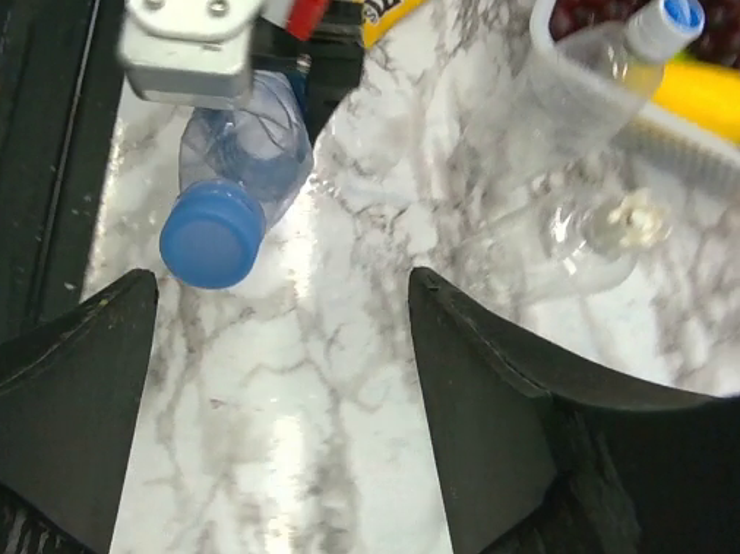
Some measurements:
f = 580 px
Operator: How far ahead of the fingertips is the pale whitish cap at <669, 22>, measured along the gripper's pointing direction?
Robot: 19.5 cm
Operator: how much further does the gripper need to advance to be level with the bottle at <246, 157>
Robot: 8.1 cm
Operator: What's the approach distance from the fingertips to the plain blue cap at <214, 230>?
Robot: 3.1 cm
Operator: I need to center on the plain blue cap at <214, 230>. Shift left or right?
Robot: left
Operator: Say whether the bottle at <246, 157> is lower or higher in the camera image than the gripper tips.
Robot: higher
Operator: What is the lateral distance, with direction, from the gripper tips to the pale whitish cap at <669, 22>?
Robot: 20.7 cm right
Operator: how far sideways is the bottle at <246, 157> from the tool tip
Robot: 1.6 cm left
